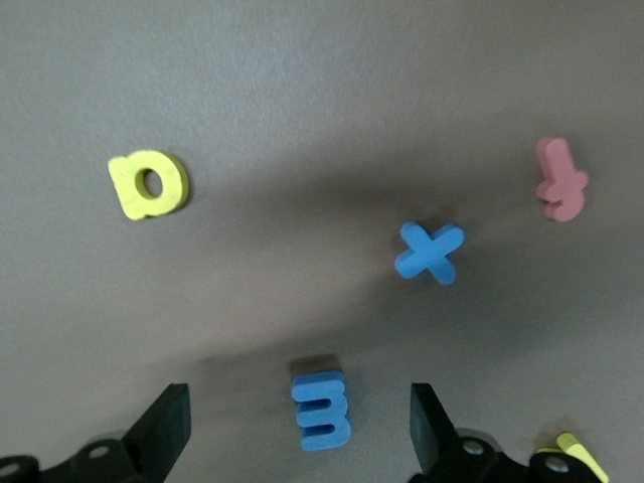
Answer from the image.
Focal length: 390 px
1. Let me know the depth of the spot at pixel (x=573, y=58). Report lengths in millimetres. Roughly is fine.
149 mm
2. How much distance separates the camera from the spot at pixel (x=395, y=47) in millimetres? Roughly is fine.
145 mm
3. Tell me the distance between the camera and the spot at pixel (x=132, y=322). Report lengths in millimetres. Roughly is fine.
167 mm
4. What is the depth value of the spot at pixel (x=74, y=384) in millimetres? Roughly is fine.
173 mm
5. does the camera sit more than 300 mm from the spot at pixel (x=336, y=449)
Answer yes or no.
no
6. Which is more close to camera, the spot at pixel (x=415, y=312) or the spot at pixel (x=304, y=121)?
the spot at pixel (x=304, y=121)
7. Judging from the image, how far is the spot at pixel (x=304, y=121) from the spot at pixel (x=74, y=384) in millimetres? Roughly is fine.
153 mm
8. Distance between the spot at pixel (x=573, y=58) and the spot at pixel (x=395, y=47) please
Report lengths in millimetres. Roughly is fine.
69 mm
